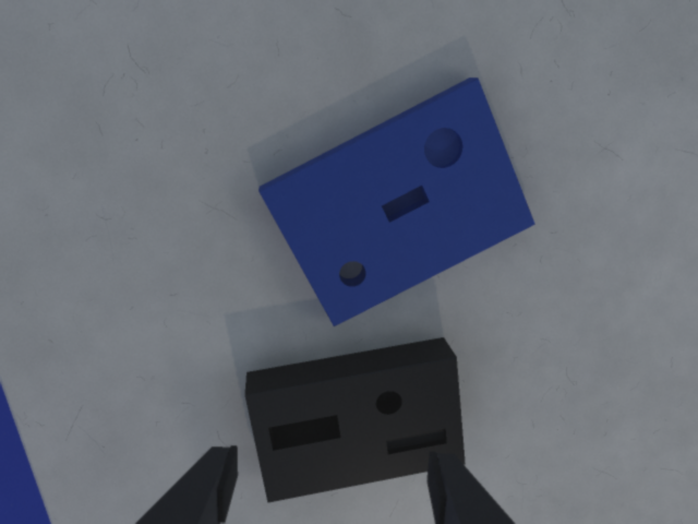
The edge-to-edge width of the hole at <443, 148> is 0.6in.
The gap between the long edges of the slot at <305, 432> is 0.5in.
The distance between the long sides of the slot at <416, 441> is 0.3in.
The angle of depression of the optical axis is 71 degrees.
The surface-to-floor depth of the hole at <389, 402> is 0.4in.
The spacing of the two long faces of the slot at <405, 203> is 0.3in.
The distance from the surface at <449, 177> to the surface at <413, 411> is 4.0in.
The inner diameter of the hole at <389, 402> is 0.5in.
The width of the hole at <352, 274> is 0.4in.
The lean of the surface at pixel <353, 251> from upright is 90 degrees.
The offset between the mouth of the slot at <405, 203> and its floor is 0.3in.
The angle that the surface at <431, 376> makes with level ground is 0 degrees.
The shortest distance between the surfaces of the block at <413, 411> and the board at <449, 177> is 0.8in.
